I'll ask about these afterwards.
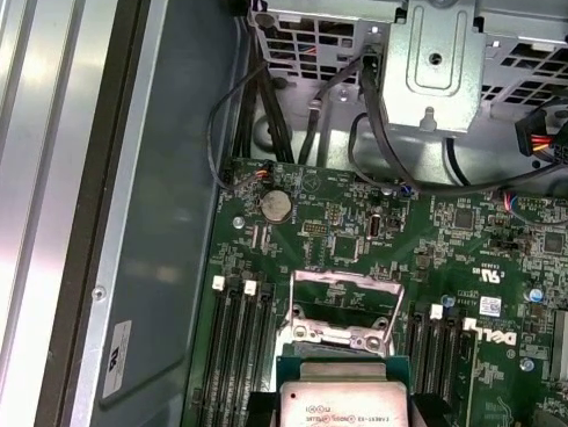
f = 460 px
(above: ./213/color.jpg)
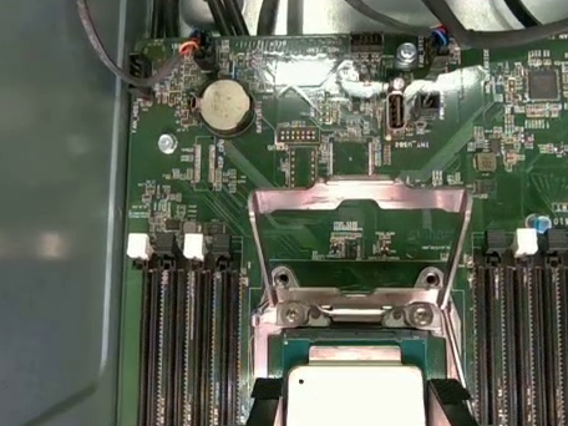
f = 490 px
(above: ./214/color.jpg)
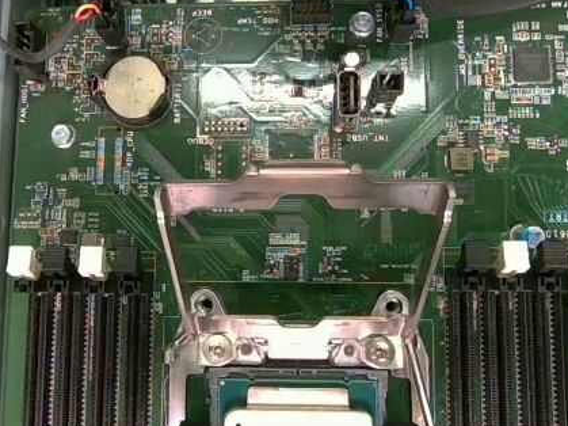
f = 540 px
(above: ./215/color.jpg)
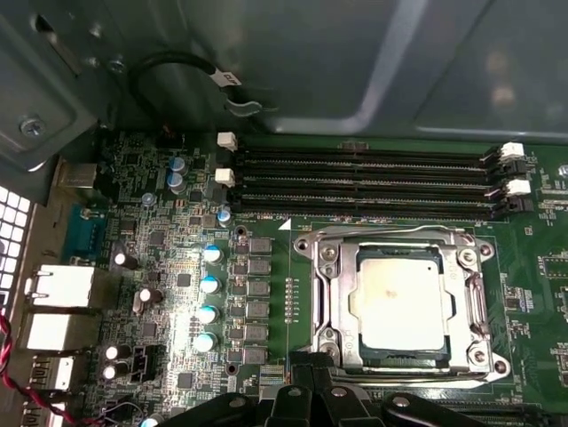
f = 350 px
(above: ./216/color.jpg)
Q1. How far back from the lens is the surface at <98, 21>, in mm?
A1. About 126 mm.

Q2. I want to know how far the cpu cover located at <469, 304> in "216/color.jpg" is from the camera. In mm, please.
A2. About 167 mm.

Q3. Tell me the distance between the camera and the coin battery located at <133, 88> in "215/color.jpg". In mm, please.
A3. About 163 mm.

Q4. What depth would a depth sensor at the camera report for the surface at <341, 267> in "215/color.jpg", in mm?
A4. About 162 mm.

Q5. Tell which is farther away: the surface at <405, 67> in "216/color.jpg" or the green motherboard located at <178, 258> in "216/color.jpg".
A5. The green motherboard located at <178, 258> in "216/color.jpg".

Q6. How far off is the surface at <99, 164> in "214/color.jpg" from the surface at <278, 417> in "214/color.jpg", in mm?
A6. About 110 mm.

